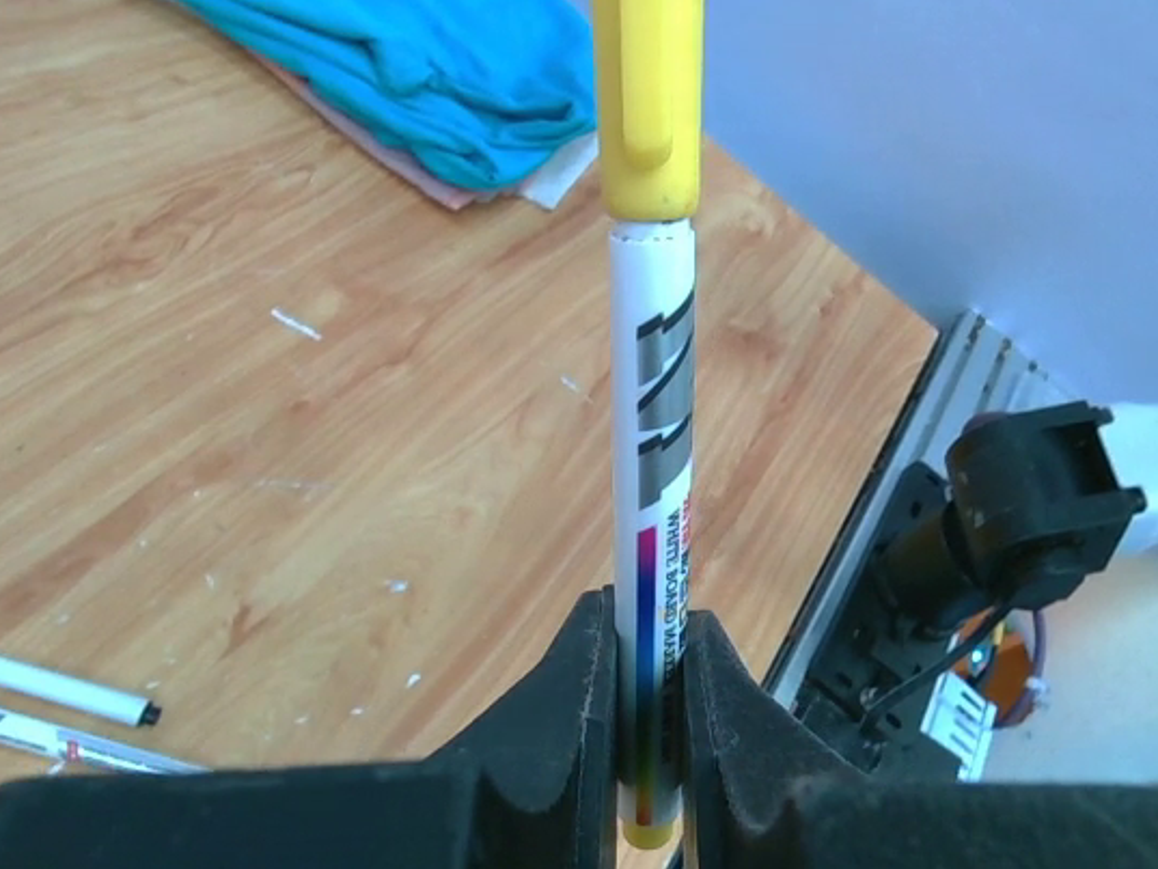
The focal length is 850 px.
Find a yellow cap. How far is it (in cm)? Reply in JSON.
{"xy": [648, 31], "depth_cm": 7.9}
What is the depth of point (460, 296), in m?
0.466
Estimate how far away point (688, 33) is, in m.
0.080
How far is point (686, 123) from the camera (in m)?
0.085
